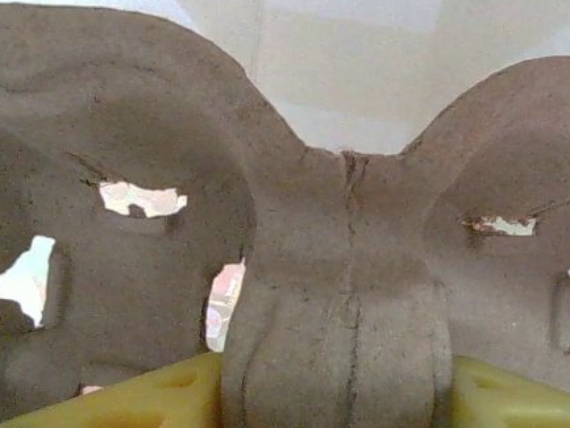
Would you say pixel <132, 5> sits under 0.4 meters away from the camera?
yes

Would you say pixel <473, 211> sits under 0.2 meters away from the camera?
yes

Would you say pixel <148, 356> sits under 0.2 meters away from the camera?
yes

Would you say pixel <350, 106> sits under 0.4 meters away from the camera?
yes

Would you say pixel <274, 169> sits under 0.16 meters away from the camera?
yes

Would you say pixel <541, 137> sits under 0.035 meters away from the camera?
no

